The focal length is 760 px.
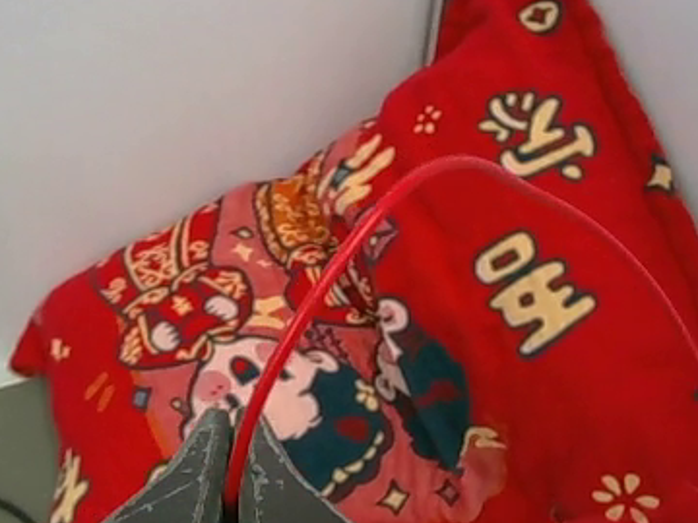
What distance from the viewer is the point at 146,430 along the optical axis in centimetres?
56.5

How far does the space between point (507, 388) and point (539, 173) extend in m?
0.143

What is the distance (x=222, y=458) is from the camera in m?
0.111

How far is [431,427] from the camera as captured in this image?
1.903 feet

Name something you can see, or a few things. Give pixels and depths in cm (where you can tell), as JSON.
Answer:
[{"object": "thin red cable", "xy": [287, 336]}, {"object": "red cushion", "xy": [543, 336], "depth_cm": 49.7}]

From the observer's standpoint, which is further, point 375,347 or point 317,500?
point 375,347

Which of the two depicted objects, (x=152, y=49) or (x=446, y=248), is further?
(x=152, y=49)

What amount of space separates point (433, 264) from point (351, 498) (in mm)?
198

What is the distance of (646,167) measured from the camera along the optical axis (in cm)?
53.0

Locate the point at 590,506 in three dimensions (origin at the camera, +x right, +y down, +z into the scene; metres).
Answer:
(0.161, 0.165, 0.520)

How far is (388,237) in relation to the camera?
0.563 meters

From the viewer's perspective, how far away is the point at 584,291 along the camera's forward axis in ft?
1.611

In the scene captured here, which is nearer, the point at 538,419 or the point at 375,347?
the point at 538,419

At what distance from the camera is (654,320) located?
48.5 centimetres

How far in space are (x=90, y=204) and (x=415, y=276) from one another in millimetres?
333

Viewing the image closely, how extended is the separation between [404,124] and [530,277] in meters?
0.167

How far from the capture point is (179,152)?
0.701m

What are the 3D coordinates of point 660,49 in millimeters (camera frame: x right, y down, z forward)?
(196, -134, 522)
